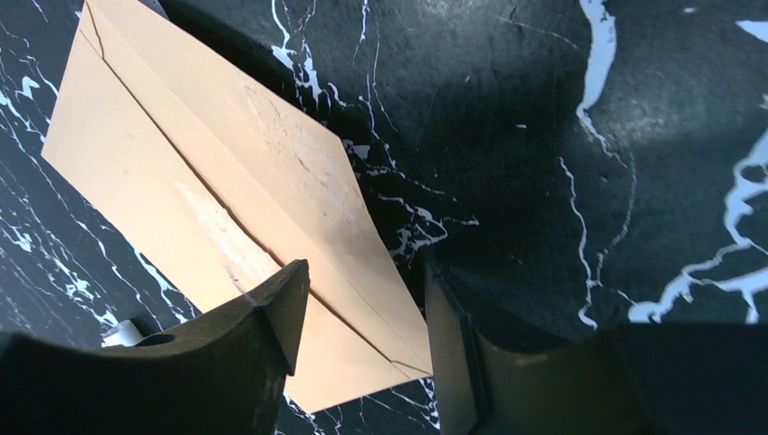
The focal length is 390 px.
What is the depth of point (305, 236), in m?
0.177
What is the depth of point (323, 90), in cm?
14.0
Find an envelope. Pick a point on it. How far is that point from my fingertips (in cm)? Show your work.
Where the fingertips would meet: at (363, 268), depth: about 14.9 cm
Envelope: at (215, 174), depth: about 18.0 cm
Ahead = object depth - fingertip depth = 18.0 - 14.9 = 3.1 cm
Right of the fingertips: about -7.0 cm
Down from the fingertips: about -3.9 cm
Distance = sqrt(ahead^2 + right^2 + down^2) = sqrt(3.1^2 + (-7.0)^2 + (-3.9)^2) = 8.6 cm
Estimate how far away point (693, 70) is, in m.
0.100
